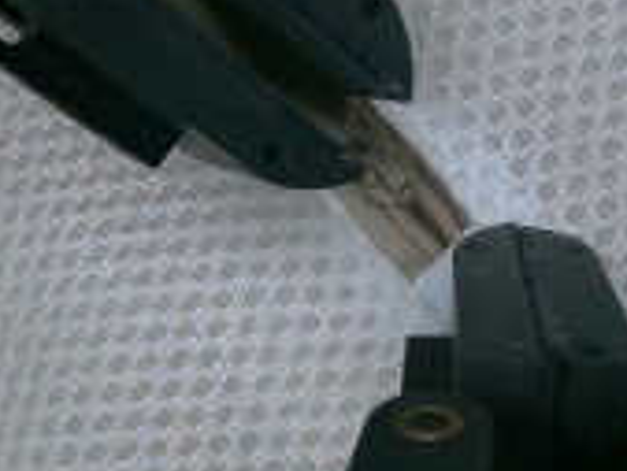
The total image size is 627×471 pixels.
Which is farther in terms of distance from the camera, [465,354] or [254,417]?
[254,417]

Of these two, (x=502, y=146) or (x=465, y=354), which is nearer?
(x=465, y=354)

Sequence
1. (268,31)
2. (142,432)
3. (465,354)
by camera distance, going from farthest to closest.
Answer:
(142,432) > (268,31) > (465,354)

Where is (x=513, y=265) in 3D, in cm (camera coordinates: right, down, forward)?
(2.1, 0.3, 8.1)

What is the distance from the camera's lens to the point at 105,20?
7.9cm

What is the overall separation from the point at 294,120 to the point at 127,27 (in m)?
0.020

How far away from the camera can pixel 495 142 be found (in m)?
0.111

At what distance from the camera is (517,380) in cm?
6.3

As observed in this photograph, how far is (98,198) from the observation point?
12.8cm

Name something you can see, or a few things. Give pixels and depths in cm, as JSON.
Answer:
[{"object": "zipper", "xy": [395, 213], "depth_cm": 11.4}]

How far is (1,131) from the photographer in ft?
0.443

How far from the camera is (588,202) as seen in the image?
106 mm

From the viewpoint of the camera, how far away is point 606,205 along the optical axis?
105 mm

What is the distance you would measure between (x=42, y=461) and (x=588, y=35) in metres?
0.101

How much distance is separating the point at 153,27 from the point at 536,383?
0.049 m

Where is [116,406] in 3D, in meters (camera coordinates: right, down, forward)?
(-0.028, 0.025, 0.122)

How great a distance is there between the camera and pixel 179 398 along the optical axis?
0.119 metres
